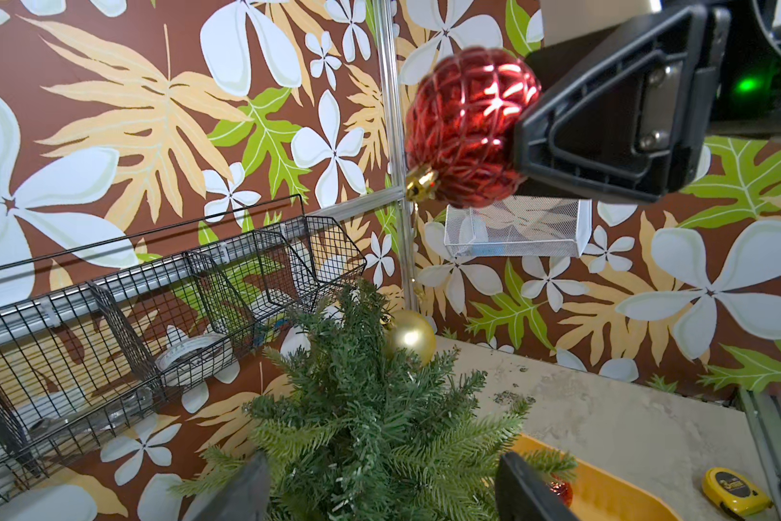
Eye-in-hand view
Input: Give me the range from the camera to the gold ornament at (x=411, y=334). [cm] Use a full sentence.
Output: The camera is separated from the gold ornament at (x=411, y=334) by 29.0 centimeters.
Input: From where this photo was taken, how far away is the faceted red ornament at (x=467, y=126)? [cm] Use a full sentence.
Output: The camera is separated from the faceted red ornament at (x=467, y=126) by 11.0 centimeters.
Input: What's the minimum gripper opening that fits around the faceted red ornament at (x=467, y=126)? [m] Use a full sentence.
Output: A gripper closing on the faceted red ornament at (x=467, y=126) needs an opening of about 0.040 meters.
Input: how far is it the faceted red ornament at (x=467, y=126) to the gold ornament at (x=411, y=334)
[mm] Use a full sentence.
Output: The direct distance between the faceted red ornament at (x=467, y=126) and the gold ornament at (x=411, y=334) works out to 201 millimeters.
